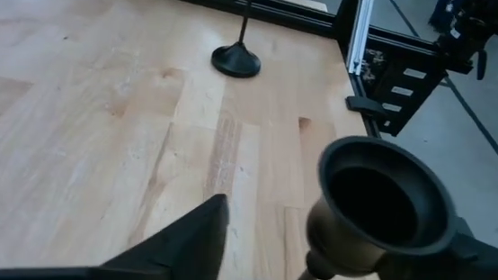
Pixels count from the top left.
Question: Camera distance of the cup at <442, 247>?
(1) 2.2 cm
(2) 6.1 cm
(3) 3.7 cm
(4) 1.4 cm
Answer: 2

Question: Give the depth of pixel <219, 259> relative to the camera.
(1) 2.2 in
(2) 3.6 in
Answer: 2

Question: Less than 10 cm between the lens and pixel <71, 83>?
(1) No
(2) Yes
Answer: 1

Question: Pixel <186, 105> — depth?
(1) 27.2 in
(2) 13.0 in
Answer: 2

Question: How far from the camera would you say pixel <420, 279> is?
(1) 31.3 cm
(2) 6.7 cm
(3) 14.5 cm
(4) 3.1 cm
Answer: 2

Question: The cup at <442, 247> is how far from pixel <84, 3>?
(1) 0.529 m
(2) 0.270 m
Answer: 1

